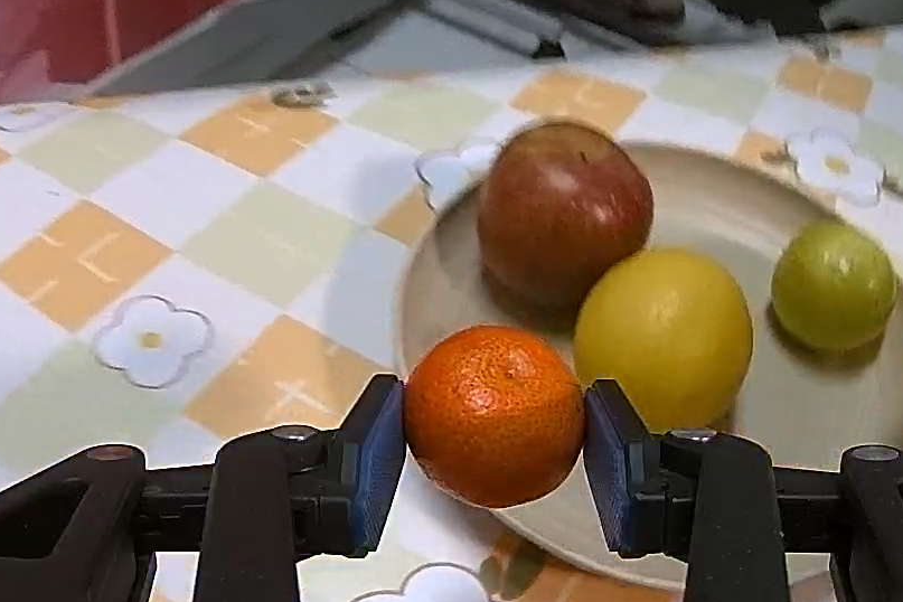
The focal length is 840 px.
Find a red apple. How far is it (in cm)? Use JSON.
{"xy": [565, 207], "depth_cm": 27.5}
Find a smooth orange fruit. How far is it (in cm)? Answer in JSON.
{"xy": [491, 410], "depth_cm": 14.2}
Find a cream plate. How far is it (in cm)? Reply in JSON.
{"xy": [801, 404], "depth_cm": 28.4}
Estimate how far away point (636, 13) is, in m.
1.45
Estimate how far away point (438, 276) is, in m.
0.29
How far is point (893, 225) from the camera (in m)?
0.37
